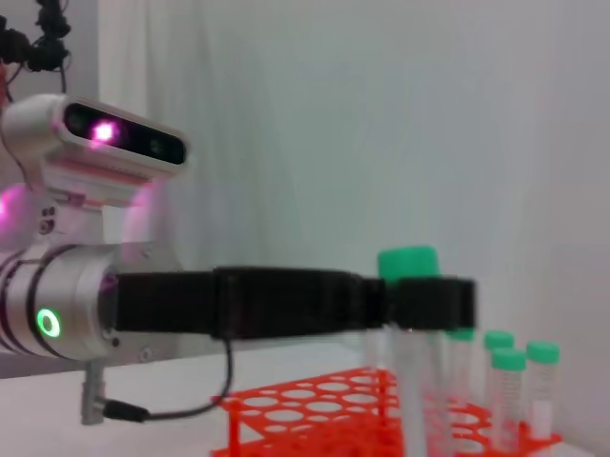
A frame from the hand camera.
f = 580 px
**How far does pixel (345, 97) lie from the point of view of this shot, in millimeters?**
Approximately 856 mm.

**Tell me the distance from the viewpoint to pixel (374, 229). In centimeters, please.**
Looks like 80.5 cm.

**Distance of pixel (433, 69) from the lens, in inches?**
Roughly 28.2 in.

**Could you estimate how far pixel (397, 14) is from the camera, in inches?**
I'd estimate 30.2 in.

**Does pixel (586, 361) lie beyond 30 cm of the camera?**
Yes.

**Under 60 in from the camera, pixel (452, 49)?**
Yes.

